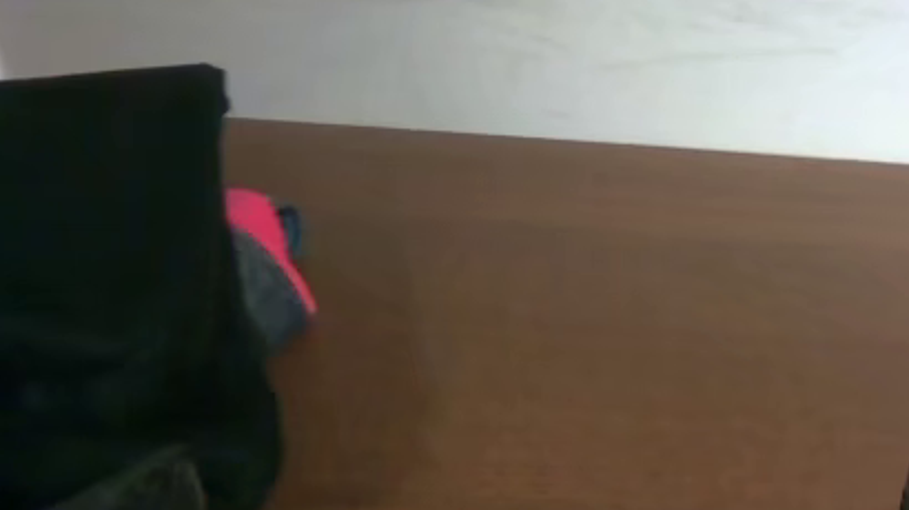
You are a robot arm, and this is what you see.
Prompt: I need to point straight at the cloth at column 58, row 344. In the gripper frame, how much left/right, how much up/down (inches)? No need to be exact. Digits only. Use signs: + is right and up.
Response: -6, -2

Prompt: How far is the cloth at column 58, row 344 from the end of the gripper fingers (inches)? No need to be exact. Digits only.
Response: 8

